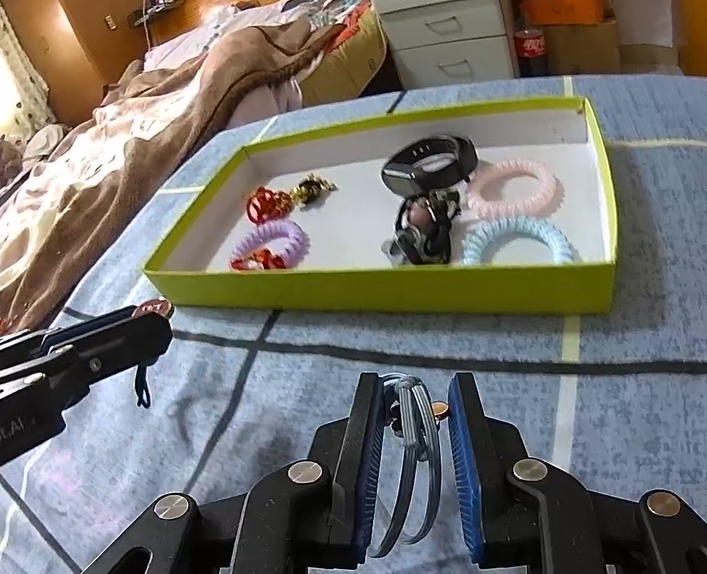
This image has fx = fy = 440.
Which has the larger depth value, pixel (546, 452) or pixel (152, 1)? -> Pixel (152, 1) is the more distant one.
Pick the farther one: pixel (149, 12) or pixel (369, 238). -> It's pixel (149, 12).
Pixel (481, 333) or pixel (166, 55): which one is nearer the camera? -> Pixel (481, 333), it seems.
Please determine how far apart pixel (149, 12) and pixel (369, 238) are. -> Roughly 92.4 in in a straight line.
Pixel (181, 241) is how far from the camera? -> Its depth is about 11.9 in.
